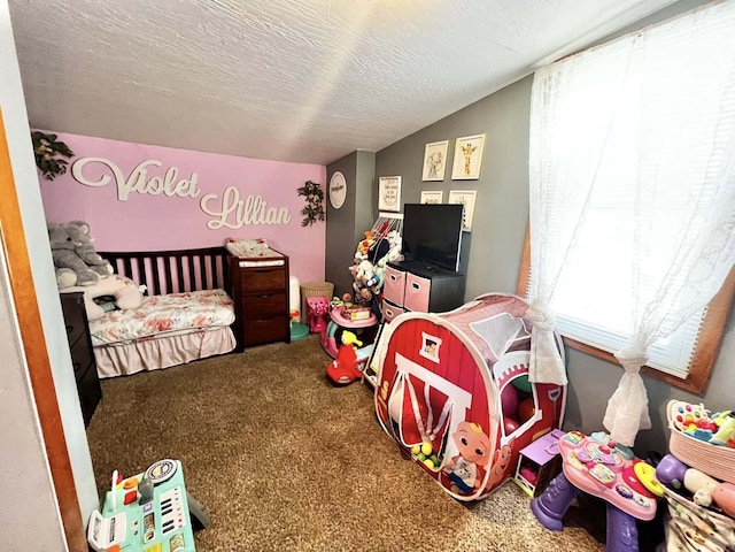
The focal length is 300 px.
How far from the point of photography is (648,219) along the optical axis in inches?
51.1

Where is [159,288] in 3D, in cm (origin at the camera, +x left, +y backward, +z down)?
(210, -300, 12)

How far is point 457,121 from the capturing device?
221cm

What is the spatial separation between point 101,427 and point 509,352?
8.00 ft

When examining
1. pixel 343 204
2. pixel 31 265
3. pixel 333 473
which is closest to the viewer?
pixel 31 265

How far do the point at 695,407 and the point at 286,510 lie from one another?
1.75 metres

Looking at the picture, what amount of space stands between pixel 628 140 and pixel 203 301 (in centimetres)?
319

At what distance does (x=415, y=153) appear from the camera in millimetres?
2605

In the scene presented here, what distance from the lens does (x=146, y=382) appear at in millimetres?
2309

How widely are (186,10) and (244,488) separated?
7.00 feet

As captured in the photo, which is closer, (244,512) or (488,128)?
(244,512)

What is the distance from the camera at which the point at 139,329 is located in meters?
2.34

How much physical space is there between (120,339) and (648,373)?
334 cm

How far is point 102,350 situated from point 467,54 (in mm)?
3166

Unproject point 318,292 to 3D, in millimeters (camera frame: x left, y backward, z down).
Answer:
(567, -3457, 194)

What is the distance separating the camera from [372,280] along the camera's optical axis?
263 cm

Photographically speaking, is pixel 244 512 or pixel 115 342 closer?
pixel 244 512

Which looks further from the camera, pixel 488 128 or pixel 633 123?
pixel 488 128

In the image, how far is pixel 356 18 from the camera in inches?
50.0

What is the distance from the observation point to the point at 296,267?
3719 millimetres

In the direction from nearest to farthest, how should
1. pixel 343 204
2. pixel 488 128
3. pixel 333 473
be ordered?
pixel 333 473
pixel 488 128
pixel 343 204

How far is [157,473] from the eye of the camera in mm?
1224

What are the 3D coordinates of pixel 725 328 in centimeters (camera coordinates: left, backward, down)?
(-141, -118, 21)
